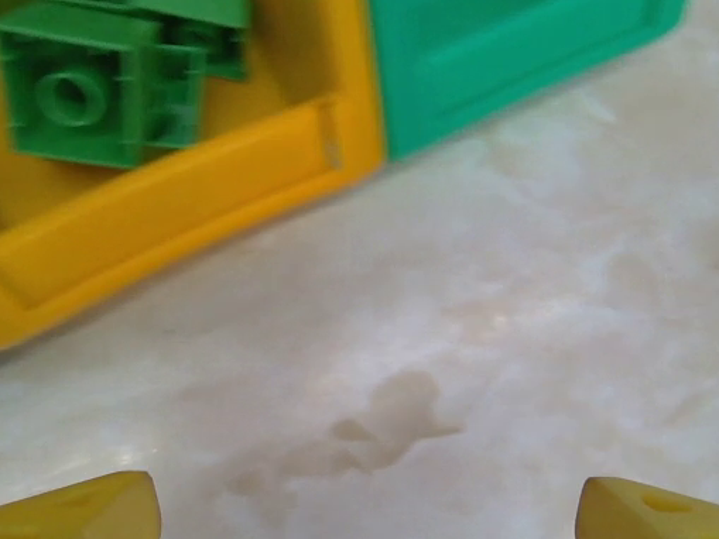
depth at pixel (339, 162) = 6 in
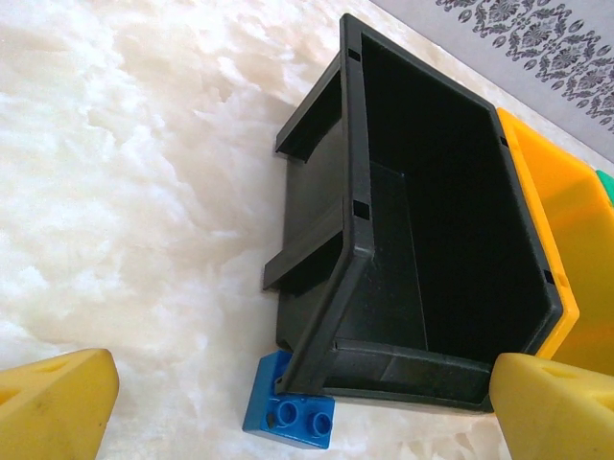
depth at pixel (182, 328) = 6 in
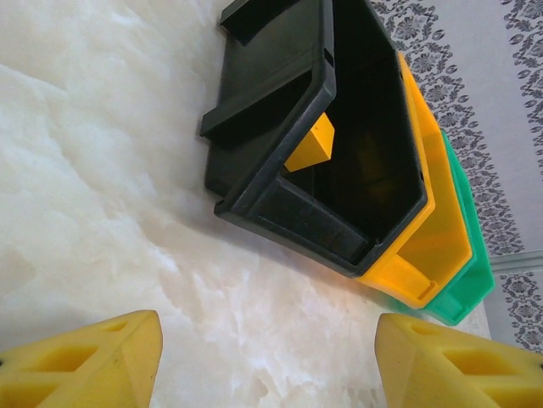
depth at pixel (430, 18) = 17 in
